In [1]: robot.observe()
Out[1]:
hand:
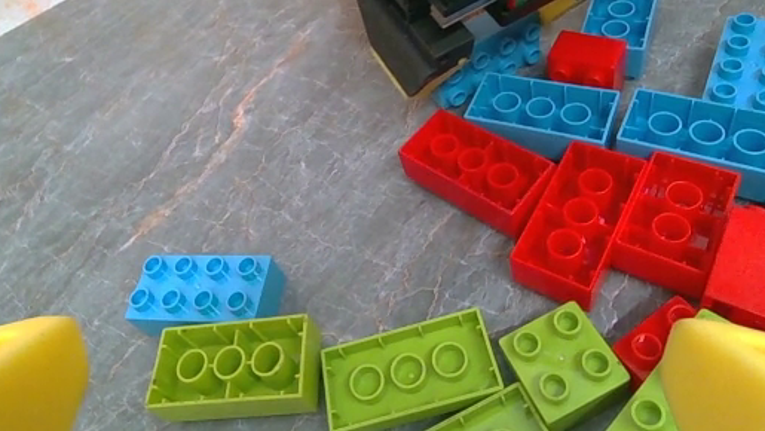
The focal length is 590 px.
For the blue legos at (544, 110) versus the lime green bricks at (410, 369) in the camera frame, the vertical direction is up.
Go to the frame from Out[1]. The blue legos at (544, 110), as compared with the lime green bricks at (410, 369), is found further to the right in the image.
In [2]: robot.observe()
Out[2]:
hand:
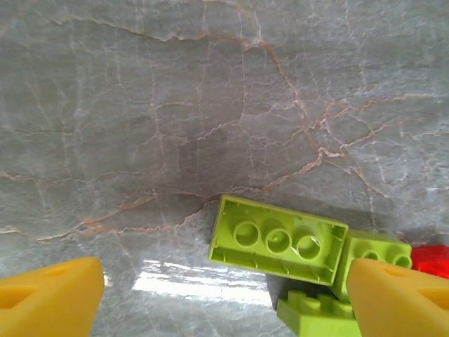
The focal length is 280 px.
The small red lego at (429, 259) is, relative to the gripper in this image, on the right.
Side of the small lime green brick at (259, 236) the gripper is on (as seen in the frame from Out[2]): left
